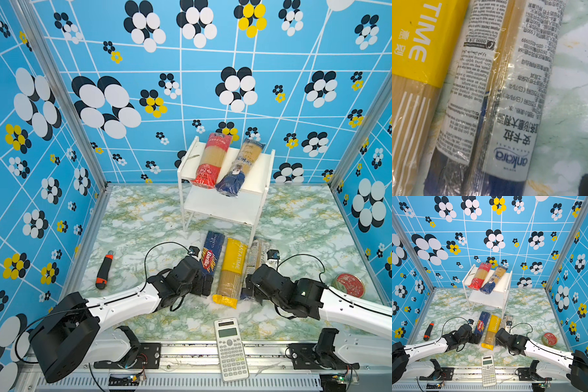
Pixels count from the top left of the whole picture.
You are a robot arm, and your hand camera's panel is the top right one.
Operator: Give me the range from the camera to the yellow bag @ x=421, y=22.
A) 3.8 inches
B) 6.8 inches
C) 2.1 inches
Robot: B
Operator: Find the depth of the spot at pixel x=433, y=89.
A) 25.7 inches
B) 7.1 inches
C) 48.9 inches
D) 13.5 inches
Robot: B
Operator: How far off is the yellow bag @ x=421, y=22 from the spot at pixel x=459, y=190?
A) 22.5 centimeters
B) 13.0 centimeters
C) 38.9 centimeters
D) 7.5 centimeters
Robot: B
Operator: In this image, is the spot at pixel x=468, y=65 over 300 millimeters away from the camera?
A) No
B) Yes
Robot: A
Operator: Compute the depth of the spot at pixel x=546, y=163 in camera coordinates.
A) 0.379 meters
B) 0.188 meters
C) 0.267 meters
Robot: B
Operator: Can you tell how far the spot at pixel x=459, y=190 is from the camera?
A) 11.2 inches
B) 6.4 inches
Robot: B
